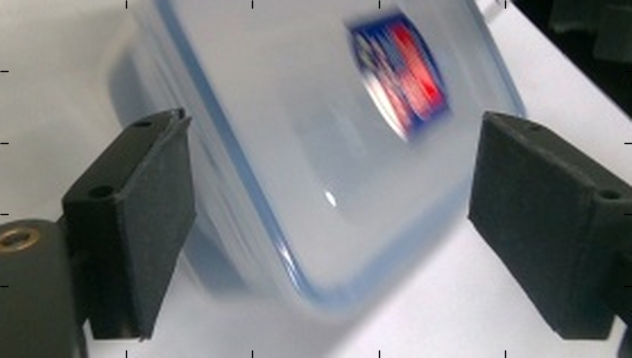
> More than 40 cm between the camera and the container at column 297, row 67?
No
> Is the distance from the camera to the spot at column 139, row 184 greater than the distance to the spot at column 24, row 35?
No
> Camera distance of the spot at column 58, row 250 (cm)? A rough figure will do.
7
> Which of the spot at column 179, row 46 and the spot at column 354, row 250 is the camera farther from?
spot at column 354, row 250
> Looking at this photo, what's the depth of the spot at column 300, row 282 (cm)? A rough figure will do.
14
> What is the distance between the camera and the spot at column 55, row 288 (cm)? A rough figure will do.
6
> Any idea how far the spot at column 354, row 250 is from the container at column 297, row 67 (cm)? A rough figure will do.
6
